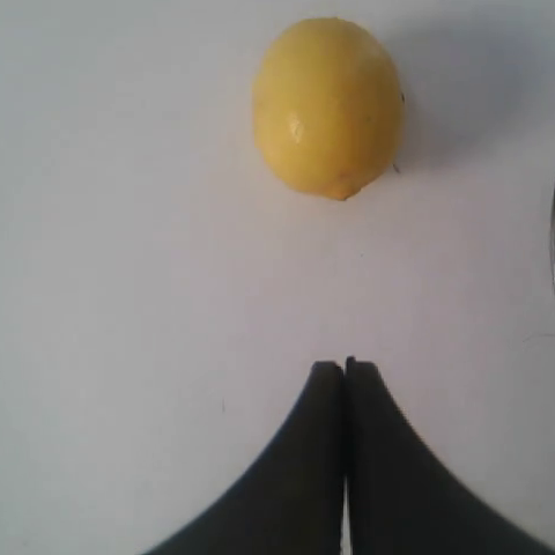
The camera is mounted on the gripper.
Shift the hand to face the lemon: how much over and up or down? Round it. 0 cm to the left, 5 cm up
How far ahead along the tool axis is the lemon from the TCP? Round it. 10 cm
